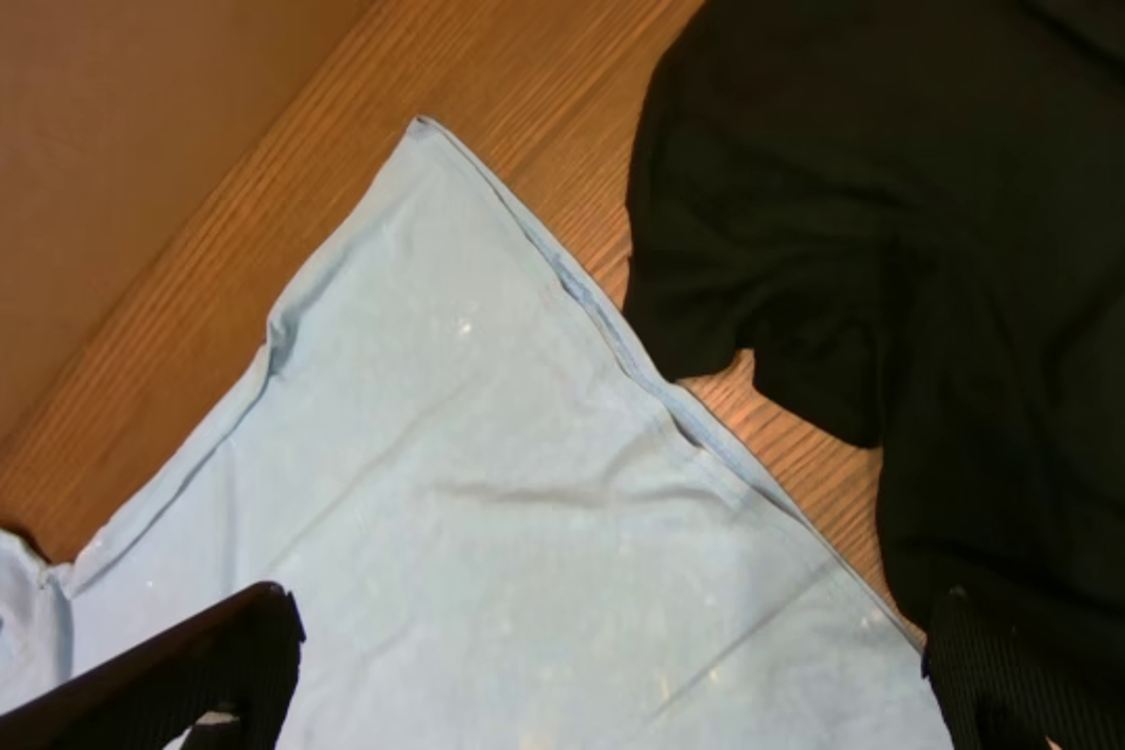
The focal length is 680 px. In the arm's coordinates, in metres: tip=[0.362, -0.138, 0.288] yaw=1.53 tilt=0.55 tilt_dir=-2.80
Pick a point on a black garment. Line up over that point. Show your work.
Black garment: pixel (959, 186)
Going straight down, the gripper lands at: (729, 474)
Gap right in the image ≈ 0.121 m
Gap up in the image ≈ 0.154 m
Image right, in the arm's axes = (cos(yaw), sin(yaw)) = (cos(1.53), sin(1.53)) = (0.041, 0.999)
Image up, in the arm's axes = (-sin(yaw), cos(yaw)) = (-0.999, 0.041)
Move = gap right × image right + gap up × image up = 0.121 × (0.041, 0.999) + 0.154 × (-0.999, 0.041) = (-0.149, 0.127) m
Goal = tip + move = (0.362, -0.138) + (-0.149, 0.127) = (0.213, -0.011) m
Length of the move = √((-0.149)² + 0.127²) = 0.196 m
Lined up before moving (within 0.02 m)? 0.196 ≥ 0.02, so no
